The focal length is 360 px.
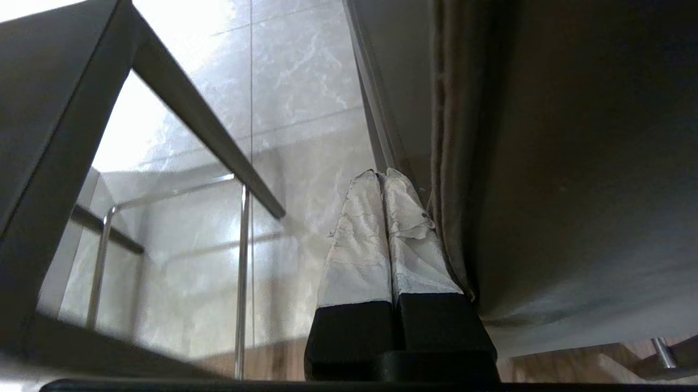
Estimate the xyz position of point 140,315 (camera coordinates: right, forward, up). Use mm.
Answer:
(-468, 778, -255)

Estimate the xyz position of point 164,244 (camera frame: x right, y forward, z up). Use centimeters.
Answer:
(-45.6, 85.7, -10.6)

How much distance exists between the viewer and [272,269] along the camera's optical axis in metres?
0.794

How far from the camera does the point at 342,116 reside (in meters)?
0.974

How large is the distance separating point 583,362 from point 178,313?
2.667 feet

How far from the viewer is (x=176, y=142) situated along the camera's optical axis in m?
1.014

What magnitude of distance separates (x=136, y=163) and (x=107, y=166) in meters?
0.088

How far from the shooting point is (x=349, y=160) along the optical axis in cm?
90.1

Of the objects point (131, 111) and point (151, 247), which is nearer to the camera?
point (151, 247)

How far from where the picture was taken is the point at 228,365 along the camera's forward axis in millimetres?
711

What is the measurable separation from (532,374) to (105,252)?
98.1cm

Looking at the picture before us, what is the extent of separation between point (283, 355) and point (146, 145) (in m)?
0.734

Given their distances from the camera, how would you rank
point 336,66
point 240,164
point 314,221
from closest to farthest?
1. point 240,164
2. point 314,221
3. point 336,66

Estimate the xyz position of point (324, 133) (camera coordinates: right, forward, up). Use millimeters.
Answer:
(-73, 954, 181)

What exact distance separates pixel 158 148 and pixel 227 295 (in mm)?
513

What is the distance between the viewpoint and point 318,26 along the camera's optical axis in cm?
116.8

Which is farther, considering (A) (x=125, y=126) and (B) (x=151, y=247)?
(A) (x=125, y=126)

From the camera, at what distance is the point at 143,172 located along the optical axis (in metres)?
0.974

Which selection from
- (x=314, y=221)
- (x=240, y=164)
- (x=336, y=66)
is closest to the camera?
(x=240, y=164)

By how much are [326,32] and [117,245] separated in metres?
0.875

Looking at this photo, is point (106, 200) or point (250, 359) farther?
point (106, 200)

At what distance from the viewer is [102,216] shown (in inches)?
36.10

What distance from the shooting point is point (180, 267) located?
2.701 feet
